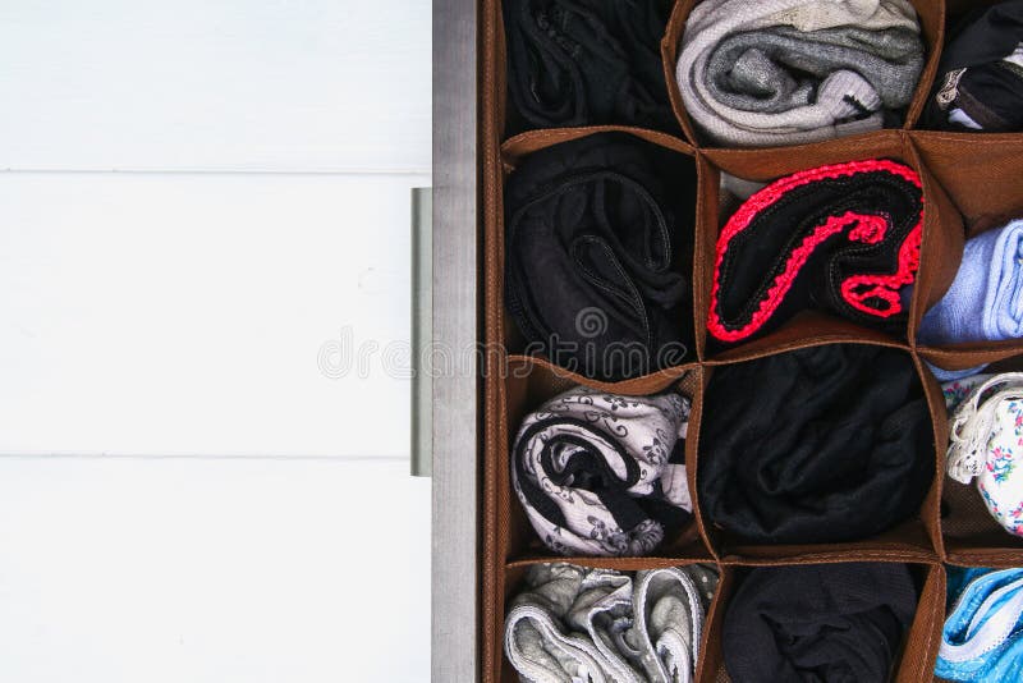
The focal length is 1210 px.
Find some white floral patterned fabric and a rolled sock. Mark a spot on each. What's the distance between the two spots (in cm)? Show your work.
White floral patterned fabric: at (604, 471), depth ≈ 46.3 cm
Rolled sock: at (601, 256), depth ≈ 45.5 cm
Difference across the image ≈ 8.1 cm
Depth difference = 46.3 - 45.5 = 0.8 cm
Total distance = sqrt(difference across the image^2 + depth difference^2) = sqrt(8.1^2 + 0.8^2) = 8.1 cm
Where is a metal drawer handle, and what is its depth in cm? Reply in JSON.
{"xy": [422, 330], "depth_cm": 48.3}
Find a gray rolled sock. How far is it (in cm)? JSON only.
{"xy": [816, 58], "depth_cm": 44.1}
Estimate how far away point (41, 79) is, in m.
0.552
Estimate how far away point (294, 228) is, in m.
0.551
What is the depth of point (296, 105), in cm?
54.8
